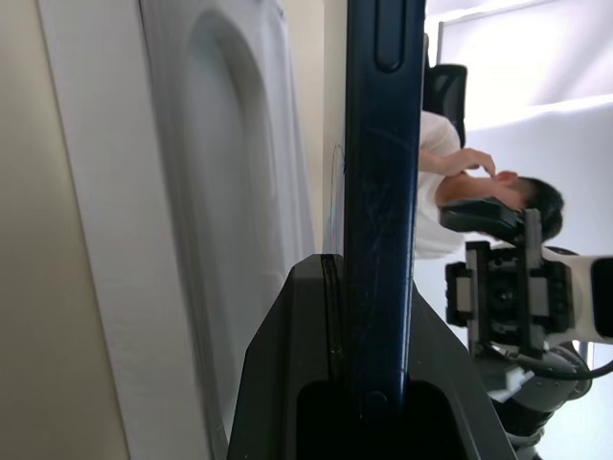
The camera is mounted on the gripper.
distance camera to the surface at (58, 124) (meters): 0.08
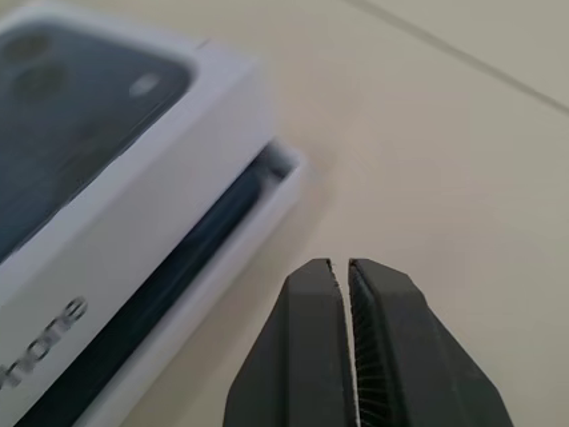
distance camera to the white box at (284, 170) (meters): 0.17
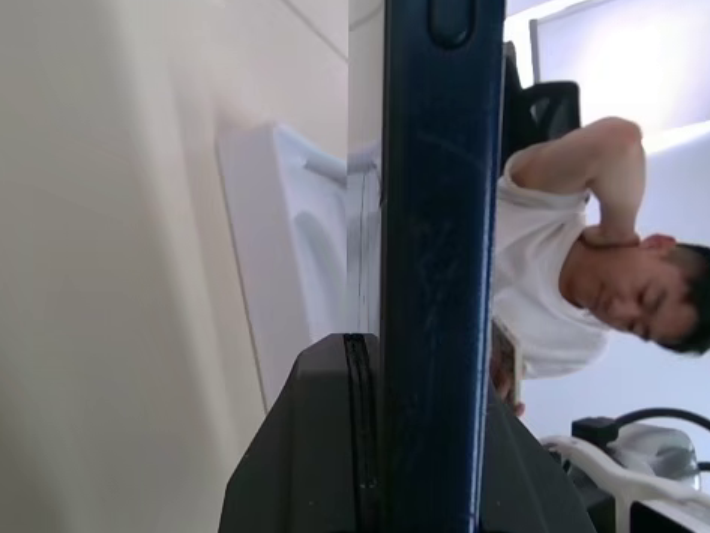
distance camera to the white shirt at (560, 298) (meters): 1.03
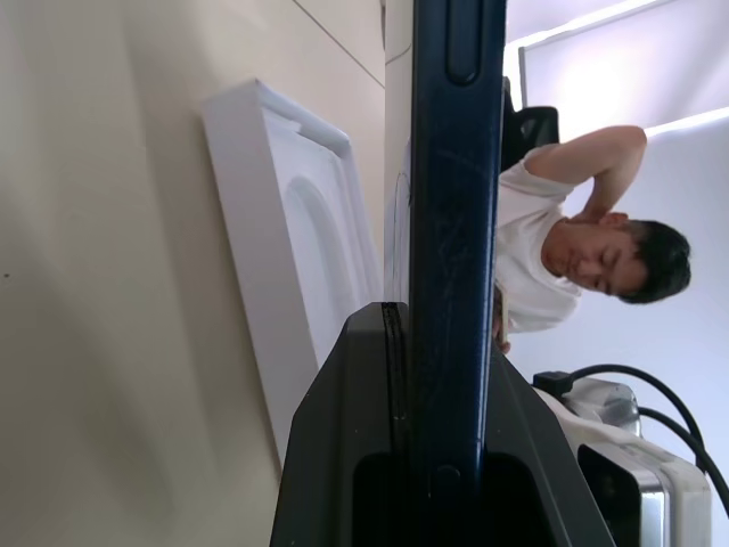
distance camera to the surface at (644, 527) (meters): 0.16
